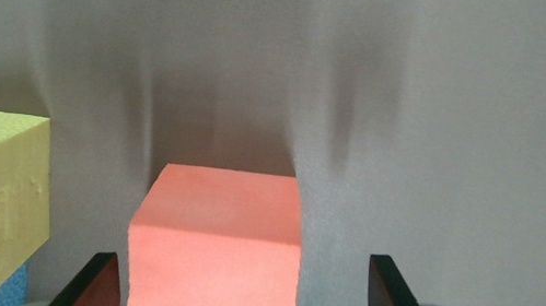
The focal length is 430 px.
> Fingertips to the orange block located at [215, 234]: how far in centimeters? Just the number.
3.8
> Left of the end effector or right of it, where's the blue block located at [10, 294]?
left
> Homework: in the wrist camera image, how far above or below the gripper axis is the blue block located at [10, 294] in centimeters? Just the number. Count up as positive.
-2.5
